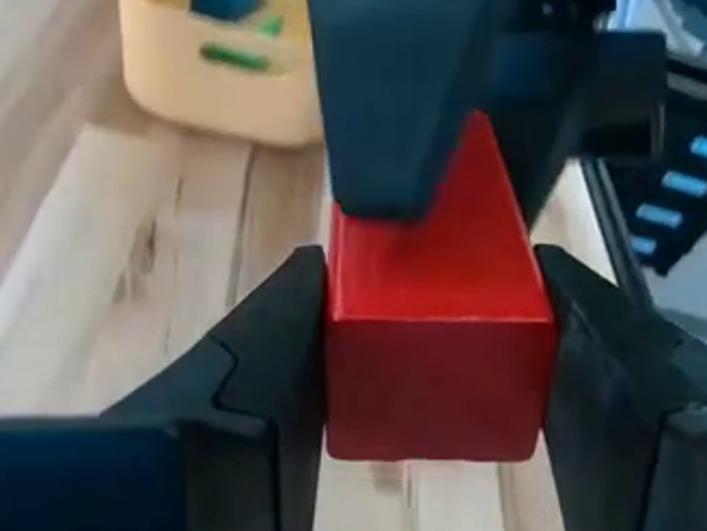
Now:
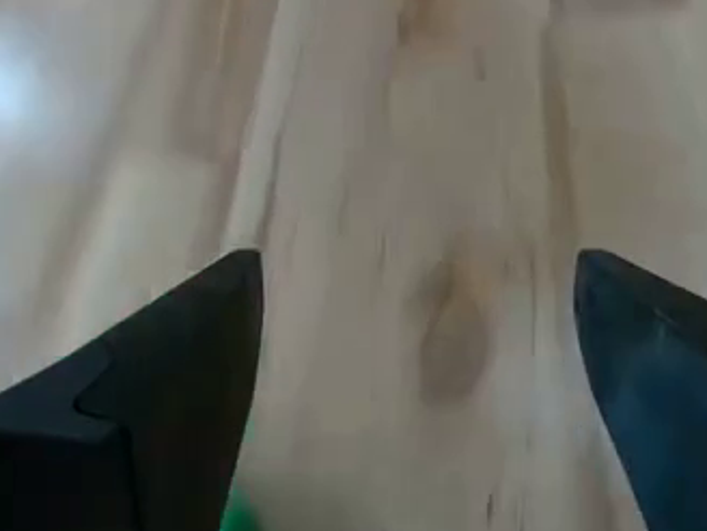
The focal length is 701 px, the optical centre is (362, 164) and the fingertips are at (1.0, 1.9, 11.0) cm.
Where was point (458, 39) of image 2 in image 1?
[156, 313]
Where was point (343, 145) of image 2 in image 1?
[48, 373]
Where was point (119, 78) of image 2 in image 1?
out of view
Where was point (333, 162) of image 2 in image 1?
[36, 385]
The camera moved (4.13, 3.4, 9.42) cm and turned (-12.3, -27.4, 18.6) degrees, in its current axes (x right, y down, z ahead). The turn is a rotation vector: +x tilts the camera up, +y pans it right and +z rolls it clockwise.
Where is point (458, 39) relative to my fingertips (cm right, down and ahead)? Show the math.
Same point in image 1: (156, 313)
Lens distortion: small
With the camera's turn undone = (156, 313) rotated by (12.3, 27.4, -18.6) degrees = (527, 161)
Shift in y = 161 - 39 = 122 px
Pixels from centre = 161 - 164 = -3 px
Depth = (focal length * move down - pixels from centre * move ahead) / shift = (701 * 3.4 - (-3) * 9.42) / 122 = (2383.4 - (-28.26)) / 122 = 2411.66 / 122 = 19.8 cm
Right of the camera = (x - centre x) * depth / focal length = (458 - 362) * 19.8 / 701 = 2.7 cm
Down from the camera = (y - centre y) * depth / focal length = (39 - 164) * 19.8 / 701 = -3.5 cm
Offset = (right, down, depth) - fingertips = (2.7, -3.5, 19.8) - (1.0, 1.9, 11.0) = (1.7, -5.4, 8.8) cm
Would closing now pinch that exact spot? no
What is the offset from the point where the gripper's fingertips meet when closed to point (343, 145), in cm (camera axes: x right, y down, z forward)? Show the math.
Same point in image 1: (48, 373)
Lens distortion: small
With the camera's turn undone = (48, 373) rotated by (12.3, 27.4, -18.6) degrees = (453, 235)
Shift in x = 453 - 343 = 110 px
Pixels from centre = 453 - 362 = 91 px
Depth = (focal length * move right - pixels from centre * move ahead) / shift = (701 * 4.13 - 91 * 9.42) / 110 = (2895.13 - 857.22) / 110 = 2037.91 / 110 = 18.5 cm
Right of the camera = (x - centre x) * depth / focal length = (343 - 362) * 18.5 / 701 = -0.5 cm
Down from the camera = (y - centre y) * depth / focal length = (145 - 164) * 18.5 / 701 = -0.5 cm
Offset = (right, down, depth) - fingertips = (-0.5, -0.5, 18.5) - (1.0, 1.9, 11.0) = (-1.5, -2.4, 7.5) cm
Would closing now pinch that exact spot? no
